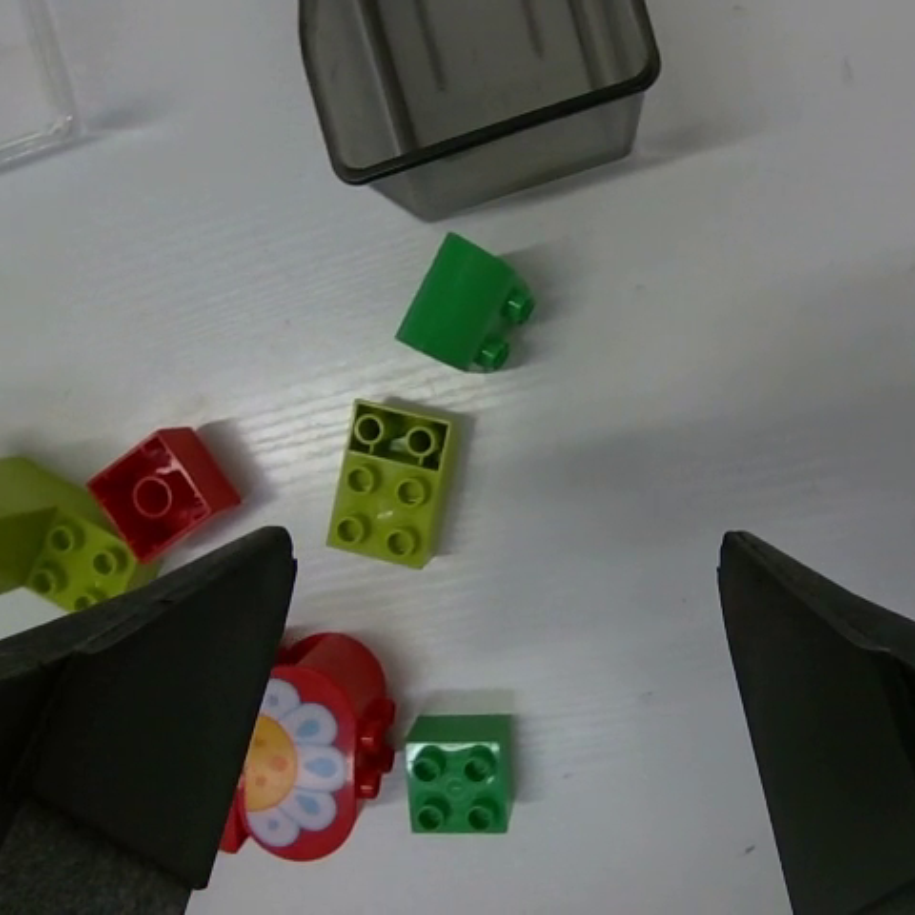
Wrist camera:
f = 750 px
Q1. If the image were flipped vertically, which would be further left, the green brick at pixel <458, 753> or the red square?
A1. The red square.

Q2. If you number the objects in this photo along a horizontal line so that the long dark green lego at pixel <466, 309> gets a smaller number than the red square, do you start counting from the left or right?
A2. Right.

